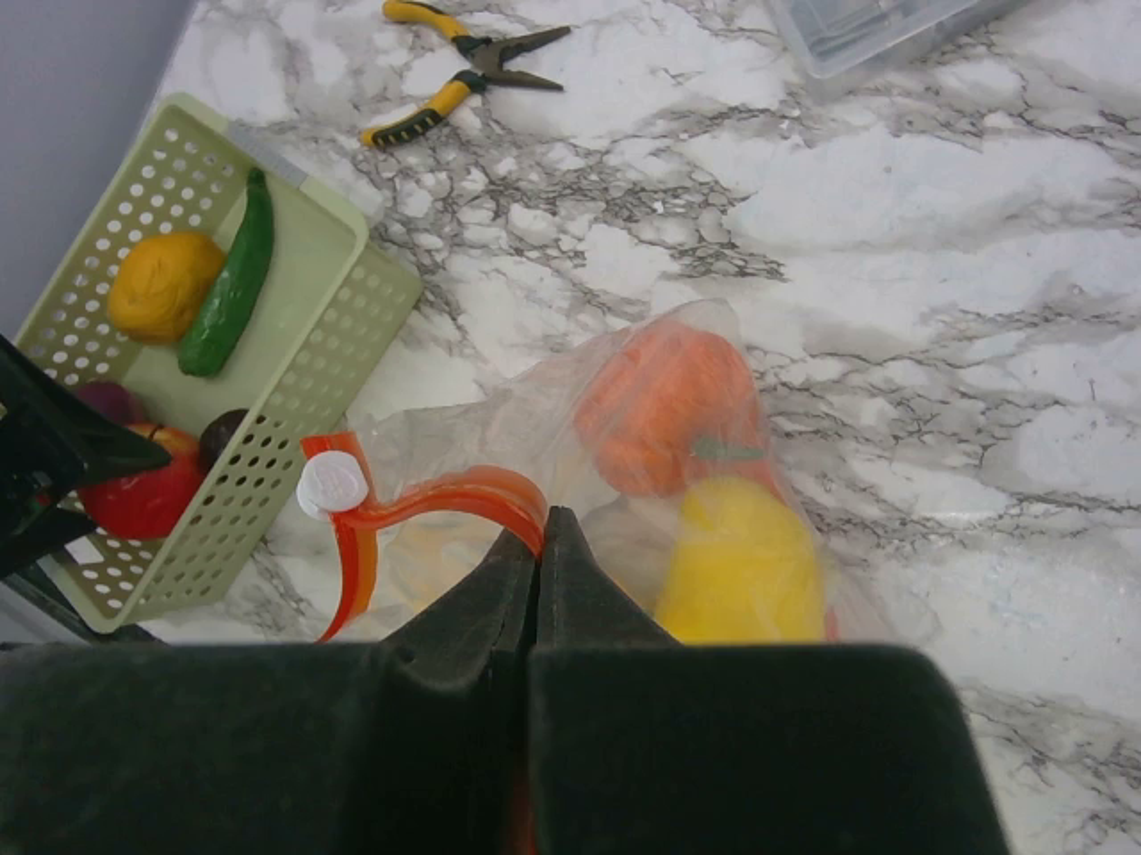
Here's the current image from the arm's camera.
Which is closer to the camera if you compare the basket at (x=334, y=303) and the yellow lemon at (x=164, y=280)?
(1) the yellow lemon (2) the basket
(2)
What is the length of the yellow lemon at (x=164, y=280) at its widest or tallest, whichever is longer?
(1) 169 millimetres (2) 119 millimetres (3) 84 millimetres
(3)
